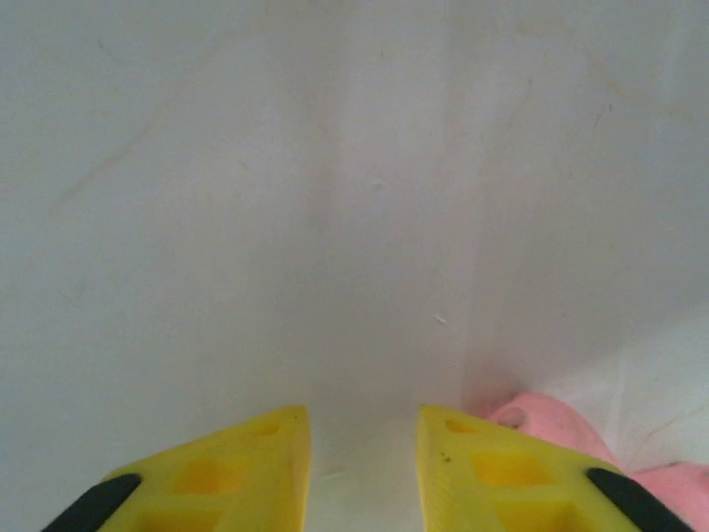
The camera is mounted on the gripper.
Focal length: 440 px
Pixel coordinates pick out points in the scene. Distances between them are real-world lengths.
direct distance the point at (293, 125)–the point at (52, 74) = 53 mm
depth reading for the point at (52, 74) = 94 mm
dist the point at (28, 229) to the point at (386, 73) = 87 mm
depth to the point at (28, 229) = 95 mm
depth to the point at (132, 67) = 96 mm
the point at (53, 495) range from camera = 97 mm
